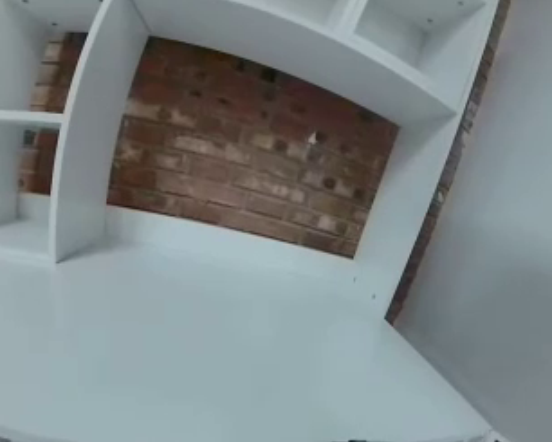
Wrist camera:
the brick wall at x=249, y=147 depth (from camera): 31.7 in.
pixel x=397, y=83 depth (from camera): 21.0 in.
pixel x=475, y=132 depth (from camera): 33.8 in.
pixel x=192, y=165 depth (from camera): 31.2 in.
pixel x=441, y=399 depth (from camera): 12.0 in.
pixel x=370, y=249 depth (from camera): 28.8 in.
